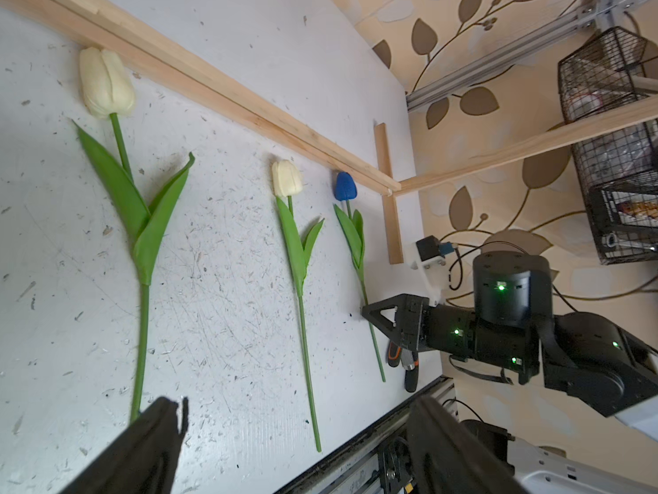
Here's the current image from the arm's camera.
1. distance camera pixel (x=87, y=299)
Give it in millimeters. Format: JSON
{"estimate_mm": 188}
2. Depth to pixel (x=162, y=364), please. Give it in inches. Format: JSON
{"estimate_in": 8.8}
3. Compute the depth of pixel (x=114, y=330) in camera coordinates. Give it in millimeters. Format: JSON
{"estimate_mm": 199}
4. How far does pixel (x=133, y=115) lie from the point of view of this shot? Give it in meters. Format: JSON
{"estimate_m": 0.232}
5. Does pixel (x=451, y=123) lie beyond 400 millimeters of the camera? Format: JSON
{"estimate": true}
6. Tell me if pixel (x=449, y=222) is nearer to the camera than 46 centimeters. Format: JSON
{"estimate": false}
